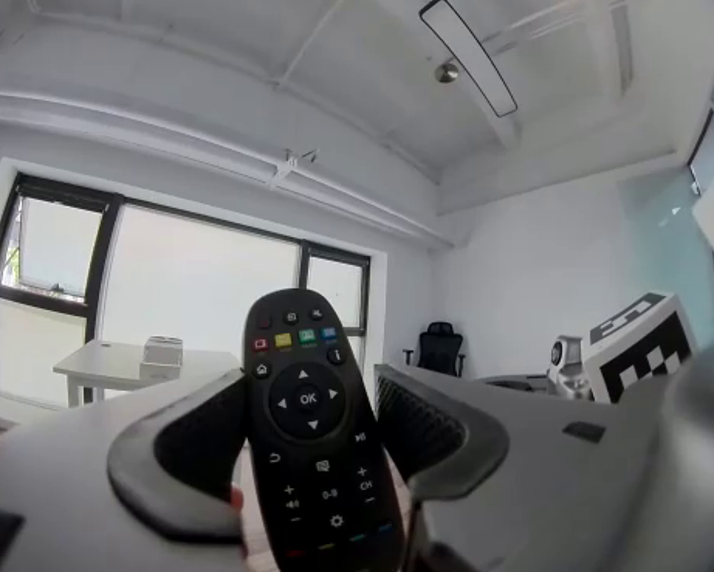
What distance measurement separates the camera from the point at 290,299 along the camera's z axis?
0.374ft

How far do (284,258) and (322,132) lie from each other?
126.8 cm

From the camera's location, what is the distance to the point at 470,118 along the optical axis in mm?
2290

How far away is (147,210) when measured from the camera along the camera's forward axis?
1262 millimetres

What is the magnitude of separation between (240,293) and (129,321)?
91.9 cm

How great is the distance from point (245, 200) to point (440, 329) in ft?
8.543

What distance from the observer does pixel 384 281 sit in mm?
2590

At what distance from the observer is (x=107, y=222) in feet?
3.341

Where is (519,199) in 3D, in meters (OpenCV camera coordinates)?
(1.986, -0.967, 2.512)

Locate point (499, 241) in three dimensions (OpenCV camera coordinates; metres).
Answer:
(1.731, -0.498, 2.679)

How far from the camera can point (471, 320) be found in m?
2.828

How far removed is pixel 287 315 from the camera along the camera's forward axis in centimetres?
11.0

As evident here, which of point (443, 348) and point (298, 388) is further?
point (443, 348)

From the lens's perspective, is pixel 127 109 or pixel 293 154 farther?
pixel 293 154

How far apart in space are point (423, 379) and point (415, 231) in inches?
100.24

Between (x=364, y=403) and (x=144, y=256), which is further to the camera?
(x=144, y=256)

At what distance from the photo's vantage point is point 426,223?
7.702 feet

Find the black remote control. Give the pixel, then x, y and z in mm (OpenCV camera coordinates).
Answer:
(313,459), at (-15, 74, 88)
